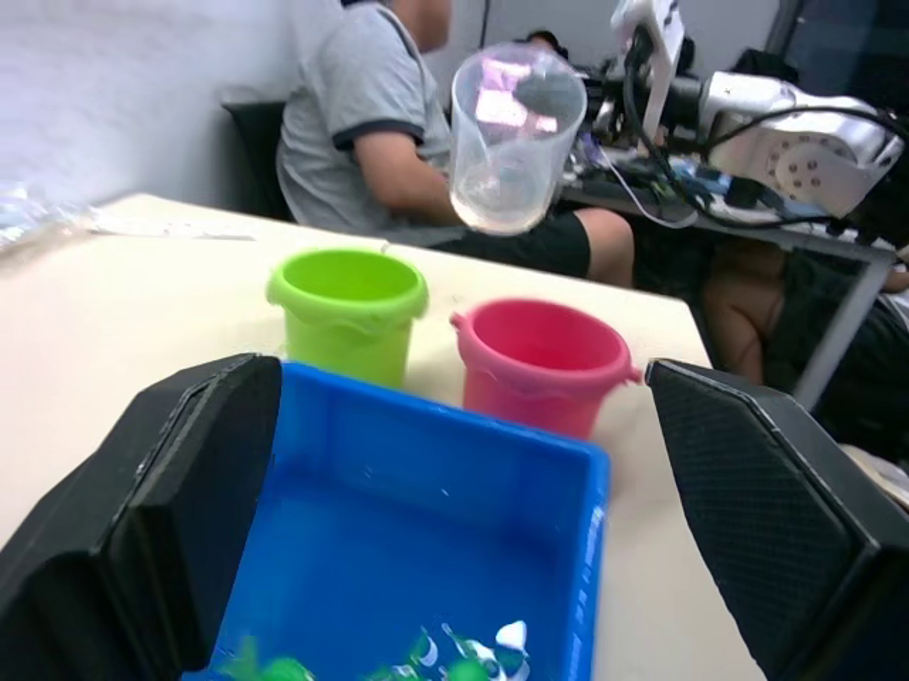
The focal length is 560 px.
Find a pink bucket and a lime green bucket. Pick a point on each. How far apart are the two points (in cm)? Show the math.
Pink bucket: at (575, 353), depth ~ 42.4 cm
Lime green bucket: at (351, 304), depth ~ 38.2 cm
Difference across the image ~ 16.8 cm
Depth difference = 42.4 - 38.2 = 4.2 cm
Total distance = sqrt(difference across the image**2 + depth difference**2) = sqrt(16.8**2 + 4.2**2) = 17.3 cm
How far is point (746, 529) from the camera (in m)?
0.072
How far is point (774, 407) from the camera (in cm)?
7.3
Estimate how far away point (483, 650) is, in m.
0.255
